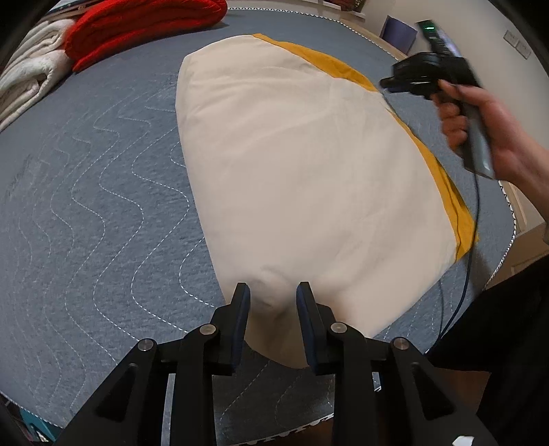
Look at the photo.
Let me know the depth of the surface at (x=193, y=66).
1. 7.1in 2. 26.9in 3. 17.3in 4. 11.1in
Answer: 1
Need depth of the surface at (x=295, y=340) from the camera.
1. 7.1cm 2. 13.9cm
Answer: 2
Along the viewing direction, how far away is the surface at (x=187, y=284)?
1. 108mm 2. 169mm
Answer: 2
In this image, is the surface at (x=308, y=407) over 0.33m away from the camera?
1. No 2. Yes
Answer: 1
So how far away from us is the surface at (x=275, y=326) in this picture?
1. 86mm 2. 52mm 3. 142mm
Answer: 3
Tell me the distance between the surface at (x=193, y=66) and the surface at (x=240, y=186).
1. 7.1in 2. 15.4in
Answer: 1
